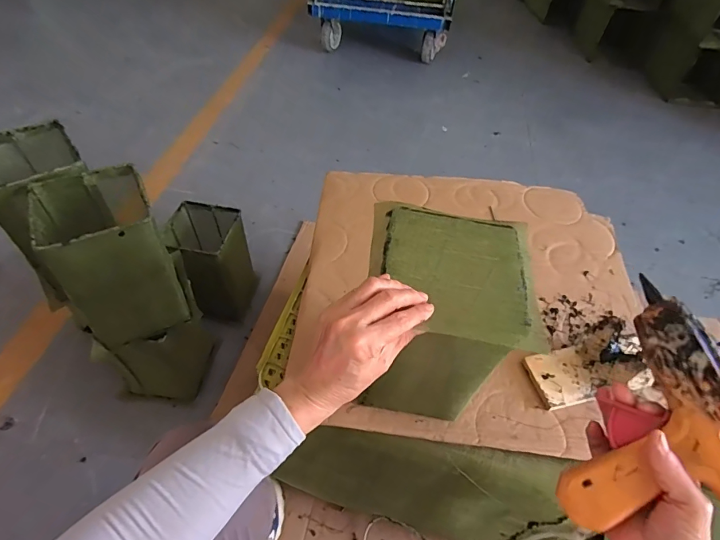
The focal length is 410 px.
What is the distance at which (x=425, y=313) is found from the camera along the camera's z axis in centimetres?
36.3

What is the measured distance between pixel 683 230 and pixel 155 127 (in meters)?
1.87

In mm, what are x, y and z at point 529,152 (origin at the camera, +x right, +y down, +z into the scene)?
(633, -438, 1536)

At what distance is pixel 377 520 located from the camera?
2.490 feet

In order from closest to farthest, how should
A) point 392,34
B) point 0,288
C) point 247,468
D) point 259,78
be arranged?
point 247,468 → point 0,288 → point 259,78 → point 392,34

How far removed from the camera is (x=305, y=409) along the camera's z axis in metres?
0.35

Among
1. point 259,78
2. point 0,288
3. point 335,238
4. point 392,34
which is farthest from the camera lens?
point 392,34

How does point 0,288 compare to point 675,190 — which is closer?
point 0,288

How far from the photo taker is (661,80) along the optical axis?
6.276 feet

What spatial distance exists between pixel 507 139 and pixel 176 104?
133.4 cm

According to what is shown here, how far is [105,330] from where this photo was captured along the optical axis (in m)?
0.66

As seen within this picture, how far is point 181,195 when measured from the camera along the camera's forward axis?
4.025ft

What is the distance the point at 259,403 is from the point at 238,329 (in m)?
0.69

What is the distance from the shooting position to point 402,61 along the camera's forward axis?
2.01m

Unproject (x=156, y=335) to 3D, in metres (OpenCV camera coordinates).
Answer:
(-0.353, 0.114, 0.713)

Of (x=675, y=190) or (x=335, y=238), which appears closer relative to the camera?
(x=335, y=238)

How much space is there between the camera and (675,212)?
1383 millimetres

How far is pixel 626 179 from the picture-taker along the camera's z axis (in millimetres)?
1451

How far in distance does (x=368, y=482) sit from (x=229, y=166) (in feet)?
3.48

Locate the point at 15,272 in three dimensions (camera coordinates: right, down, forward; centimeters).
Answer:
(-91.6, 0.7, 109.5)

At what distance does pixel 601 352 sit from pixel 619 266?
0.24 m

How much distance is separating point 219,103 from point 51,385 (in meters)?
1.19

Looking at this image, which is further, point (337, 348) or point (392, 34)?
point (392, 34)
